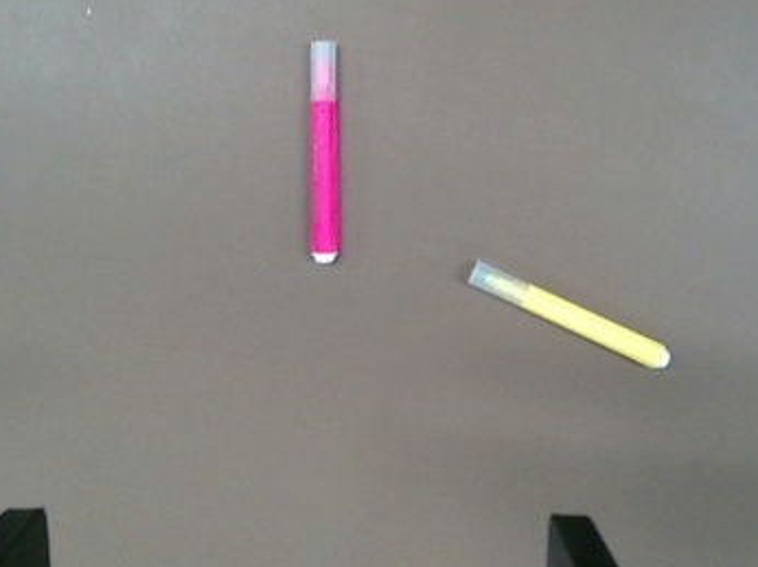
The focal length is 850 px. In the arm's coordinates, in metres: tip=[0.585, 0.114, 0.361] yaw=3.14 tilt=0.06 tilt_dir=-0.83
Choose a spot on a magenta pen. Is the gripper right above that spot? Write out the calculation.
Magenta pen: pixel (323, 49)
Going straight down, the gripper lands at: (366, 280)
Offset right in the image ≈ -0.024 m
Offset up in the image ≈ 0.141 m
Image right, in the arm's axes = (cos(yaw), sin(yaw)) = (cos(3.14), sin(3.14)) = (-1.000, 0.002)
Image up, in the arm's axes = (-sin(yaw), cos(yaw)) = (-0.002, -1.000)
Move = offset right × image right + offset up × image up = -0.024 × (-1.000, 0.002) + 0.141 × (-0.002, -1.000) = (0.024, -0.141) m
Target = tip + move = (0.585, 0.114) + (0.024, -0.141) = (0.609, -0.027) m
Length of the move = √(0.024² + (-0.141)²) = 0.143 m
Lined up (within 0.02 m)? 0.143 ≥ 0.02, so no
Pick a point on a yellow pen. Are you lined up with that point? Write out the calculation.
Yellow pen: pixel (649, 353)
Going straight down, the gripper lands at: (366, 280)
Offset right in the image ≈ 0.174 m
Offset up in the image ≈ -0.047 m
Image right, in the arm's axes = (cos(yaw), sin(yaw)) = (cos(3.14), sin(3.14)) = (-1.000, 0.002)
Image up, in the arm's axes = (-sin(yaw), cos(yaw)) = (-0.002, -1.000)
Move = offset right × image right + offset up × image up = 0.174 × (-1.000, 0.002) + (-0.047) × (-0.002, -1.000) = (-0.174, 0.047) m
Target = tip + move = (0.585, 0.114) + (-0.174, 0.047) = (0.411, 0.161) m
Length of the move = √((-0.174)² + 0.047²) = 0.180 m
Lined up (within 0.02 m)? 0.180 ≥ 0.02, so no
